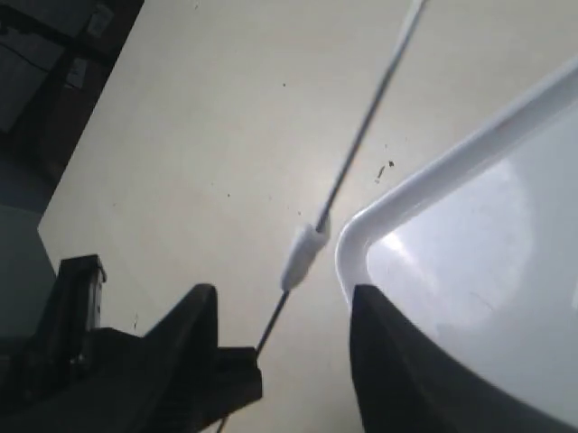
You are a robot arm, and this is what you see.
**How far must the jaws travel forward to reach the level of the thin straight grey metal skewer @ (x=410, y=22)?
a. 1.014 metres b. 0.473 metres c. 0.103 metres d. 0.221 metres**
d

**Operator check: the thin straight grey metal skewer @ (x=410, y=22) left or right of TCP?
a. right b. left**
a

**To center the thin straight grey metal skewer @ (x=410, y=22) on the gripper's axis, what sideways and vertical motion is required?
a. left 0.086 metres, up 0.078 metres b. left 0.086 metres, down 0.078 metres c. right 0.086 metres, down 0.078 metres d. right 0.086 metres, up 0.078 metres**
d

